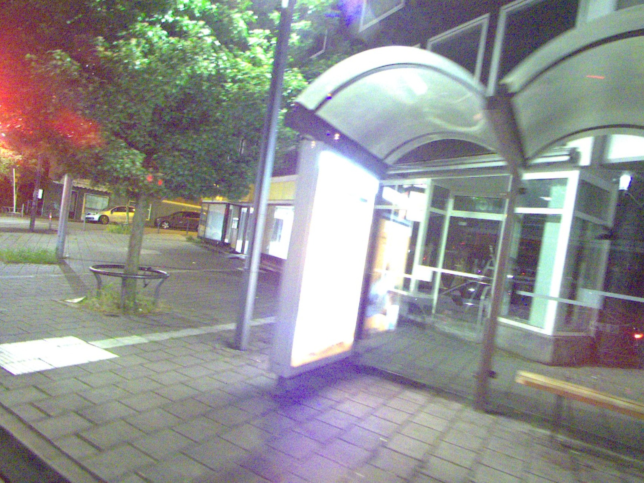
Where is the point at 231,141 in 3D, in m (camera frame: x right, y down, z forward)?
(-1.43, -1.52, 6.34)

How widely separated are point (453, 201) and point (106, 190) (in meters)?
6.97

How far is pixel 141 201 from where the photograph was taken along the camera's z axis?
6499 mm

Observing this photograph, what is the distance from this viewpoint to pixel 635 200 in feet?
21.7

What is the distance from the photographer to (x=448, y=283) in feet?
49.9

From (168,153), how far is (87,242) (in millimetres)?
12294

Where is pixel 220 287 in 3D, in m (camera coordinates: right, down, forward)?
(-2.43, 1.08, 9.51)

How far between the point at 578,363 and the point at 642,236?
2.32 metres

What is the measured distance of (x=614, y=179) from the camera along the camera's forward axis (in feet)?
22.1

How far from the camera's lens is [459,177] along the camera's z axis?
8147mm

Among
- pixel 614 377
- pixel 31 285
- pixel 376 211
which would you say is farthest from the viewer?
pixel 31 285

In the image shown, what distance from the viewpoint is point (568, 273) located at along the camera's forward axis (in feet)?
21.0

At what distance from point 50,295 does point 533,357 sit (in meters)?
8.15

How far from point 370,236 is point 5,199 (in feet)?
117

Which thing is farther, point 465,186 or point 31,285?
point 465,186

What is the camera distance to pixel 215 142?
6179 mm

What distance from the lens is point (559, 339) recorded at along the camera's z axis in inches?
242

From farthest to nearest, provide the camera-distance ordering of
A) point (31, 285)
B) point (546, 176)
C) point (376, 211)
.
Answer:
point (31, 285), point (546, 176), point (376, 211)

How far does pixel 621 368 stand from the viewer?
6.55 m

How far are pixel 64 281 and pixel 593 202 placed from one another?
10206 mm

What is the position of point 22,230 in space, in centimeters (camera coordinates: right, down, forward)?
(-1333, -44, 1770)

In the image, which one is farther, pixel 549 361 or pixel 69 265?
pixel 69 265
